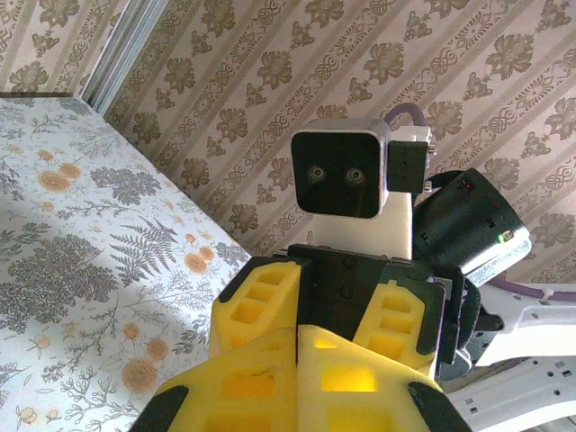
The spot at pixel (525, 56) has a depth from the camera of 55.4 centimeters.
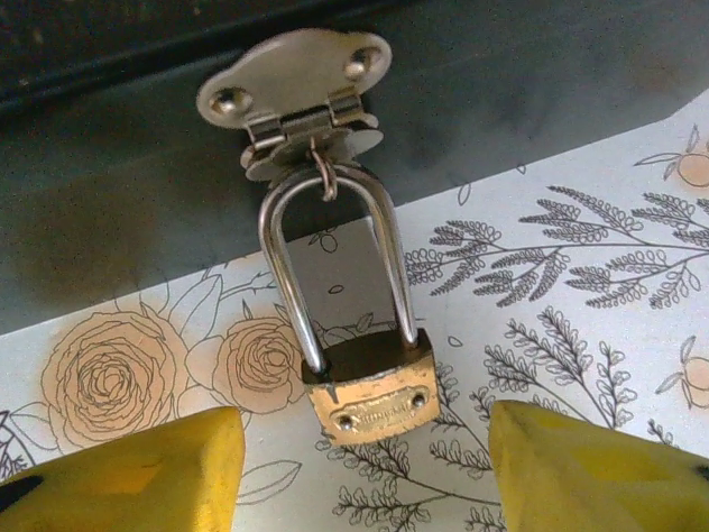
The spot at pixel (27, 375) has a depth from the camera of 12.1 centimeters.
